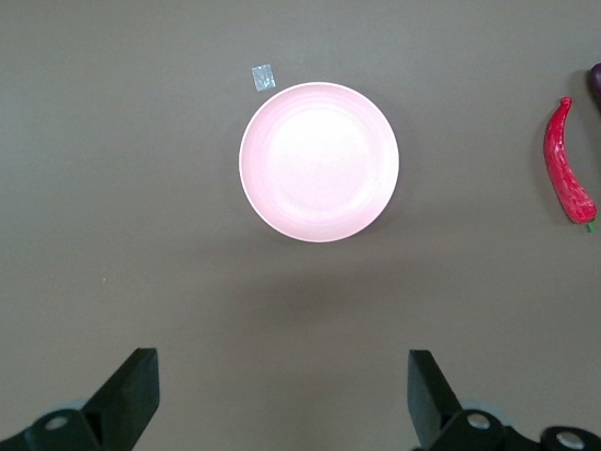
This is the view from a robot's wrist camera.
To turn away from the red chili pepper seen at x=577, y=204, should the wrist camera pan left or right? left
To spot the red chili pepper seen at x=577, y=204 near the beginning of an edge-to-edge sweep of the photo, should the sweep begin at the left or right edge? right
